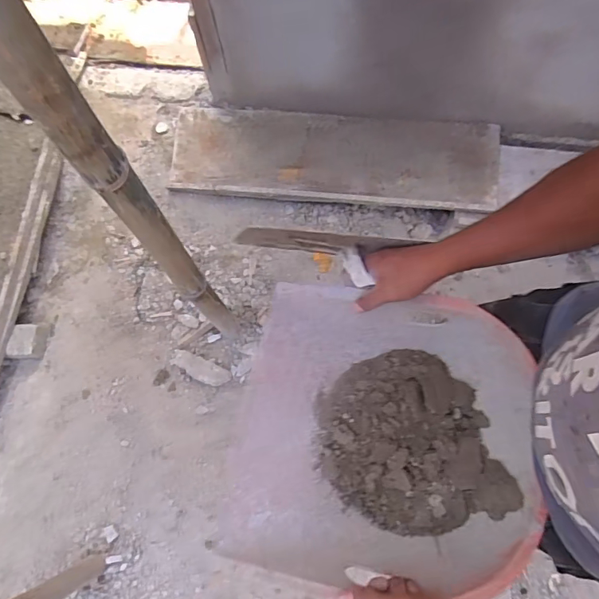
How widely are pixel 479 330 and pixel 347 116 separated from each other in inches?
41.67

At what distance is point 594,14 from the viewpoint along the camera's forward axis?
3.825 ft

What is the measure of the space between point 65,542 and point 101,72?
152.2 centimetres

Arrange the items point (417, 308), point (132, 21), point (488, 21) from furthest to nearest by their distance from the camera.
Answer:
1. point (132, 21)
2. point (488, 21)
3. point (417, 308)

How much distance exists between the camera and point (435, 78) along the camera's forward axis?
4.459 ft

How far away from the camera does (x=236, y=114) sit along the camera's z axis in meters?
1.535

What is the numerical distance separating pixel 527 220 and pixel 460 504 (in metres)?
0.414

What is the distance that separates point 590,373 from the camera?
34.8 centimetres

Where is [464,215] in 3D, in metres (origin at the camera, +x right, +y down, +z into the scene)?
(0.520, -0.265, 1.410)

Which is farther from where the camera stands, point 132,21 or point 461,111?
point 132,21

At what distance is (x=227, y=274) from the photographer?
1.494 meters

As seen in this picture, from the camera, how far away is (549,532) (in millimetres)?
588

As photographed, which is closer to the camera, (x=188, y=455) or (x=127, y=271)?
(x=188, y=455)

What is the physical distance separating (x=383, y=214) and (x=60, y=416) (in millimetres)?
1218

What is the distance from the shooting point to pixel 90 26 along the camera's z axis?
1.588m

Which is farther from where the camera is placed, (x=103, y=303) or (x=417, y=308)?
(x=103, y=303)

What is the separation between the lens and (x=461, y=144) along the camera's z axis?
4.860ft

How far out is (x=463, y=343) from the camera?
692mm

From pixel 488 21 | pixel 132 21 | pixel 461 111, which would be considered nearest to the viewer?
pixel 488 21

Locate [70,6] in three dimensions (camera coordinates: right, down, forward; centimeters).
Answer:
(-83.0, -106.0, 162.2)

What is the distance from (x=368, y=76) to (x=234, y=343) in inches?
36.20

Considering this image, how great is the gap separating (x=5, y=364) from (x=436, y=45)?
1.652m

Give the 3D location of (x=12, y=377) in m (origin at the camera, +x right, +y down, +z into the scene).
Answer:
(-0.931, 0.252, 1.451)
